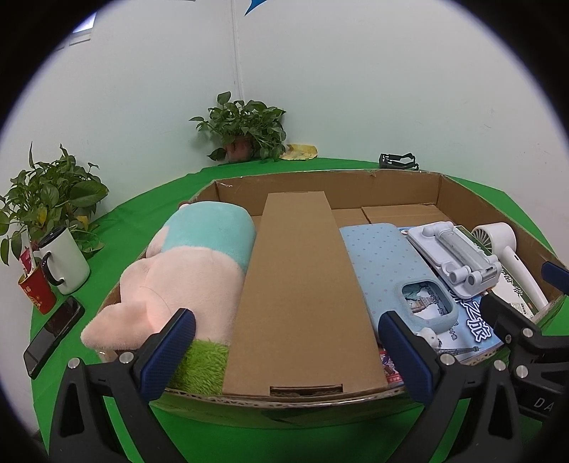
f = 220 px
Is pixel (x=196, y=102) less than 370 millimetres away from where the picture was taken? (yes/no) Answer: no
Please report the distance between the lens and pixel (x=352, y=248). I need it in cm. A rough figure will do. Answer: around 22 centimetres
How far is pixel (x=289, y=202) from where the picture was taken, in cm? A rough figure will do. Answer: around 28 centimetres
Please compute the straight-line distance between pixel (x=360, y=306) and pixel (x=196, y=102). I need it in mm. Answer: around 1203 millimetres
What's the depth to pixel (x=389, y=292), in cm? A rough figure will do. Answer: around 16 centimetres
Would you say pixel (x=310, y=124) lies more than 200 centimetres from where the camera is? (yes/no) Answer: no
